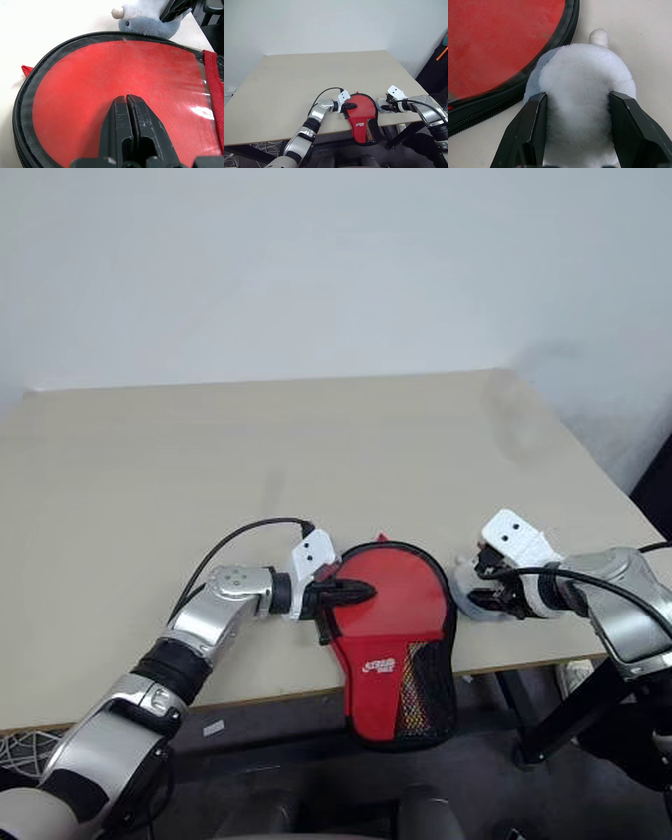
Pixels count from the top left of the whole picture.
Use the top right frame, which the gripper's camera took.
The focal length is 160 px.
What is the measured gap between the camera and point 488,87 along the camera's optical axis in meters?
0.128

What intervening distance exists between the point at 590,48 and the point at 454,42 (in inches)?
4.71

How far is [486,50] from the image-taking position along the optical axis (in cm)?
13.8

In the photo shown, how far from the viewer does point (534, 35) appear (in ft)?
0.481

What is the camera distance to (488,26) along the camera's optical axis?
14.4 centimetres

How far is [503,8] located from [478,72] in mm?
68

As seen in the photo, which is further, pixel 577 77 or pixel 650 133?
pixel 577 77

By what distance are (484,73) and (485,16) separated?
58 millimetres

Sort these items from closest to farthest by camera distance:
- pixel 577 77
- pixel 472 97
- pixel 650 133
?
1. pixel 650 133
2. pixel 577 77
3. pixel 472 97

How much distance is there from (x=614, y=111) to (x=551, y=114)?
0.106ft

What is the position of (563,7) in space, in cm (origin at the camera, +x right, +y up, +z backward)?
(0.3, 7.5, -15.5)

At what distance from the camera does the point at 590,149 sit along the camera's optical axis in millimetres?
85

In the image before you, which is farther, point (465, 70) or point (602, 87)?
point (465, 70)

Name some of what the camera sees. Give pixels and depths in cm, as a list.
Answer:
- plush toy (579, 71): 8.9 cm

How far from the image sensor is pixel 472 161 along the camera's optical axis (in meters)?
0.123

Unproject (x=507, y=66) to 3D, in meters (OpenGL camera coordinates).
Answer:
(-0.044, 0.015, -0.134)

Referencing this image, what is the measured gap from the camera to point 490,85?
0.128m

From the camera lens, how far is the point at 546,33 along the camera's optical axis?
148 millimetres
